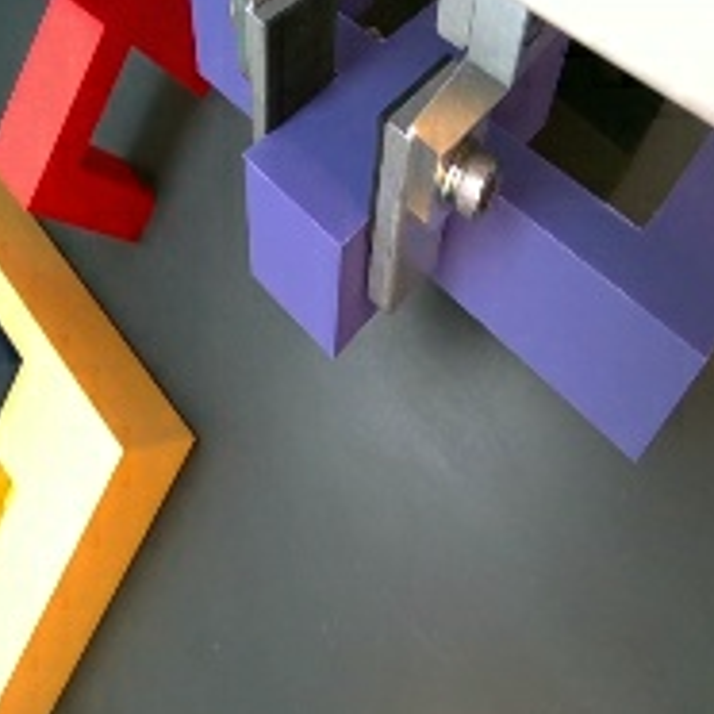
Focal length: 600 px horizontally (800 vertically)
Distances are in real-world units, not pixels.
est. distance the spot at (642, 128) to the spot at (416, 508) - 131 mm.
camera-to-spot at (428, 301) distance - 245 mm.
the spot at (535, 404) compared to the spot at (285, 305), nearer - The spot at (285, 305).
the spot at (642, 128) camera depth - 209 mm.
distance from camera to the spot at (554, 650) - 229 mm.
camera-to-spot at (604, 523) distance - 224 mm.
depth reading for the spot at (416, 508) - 245 mm.
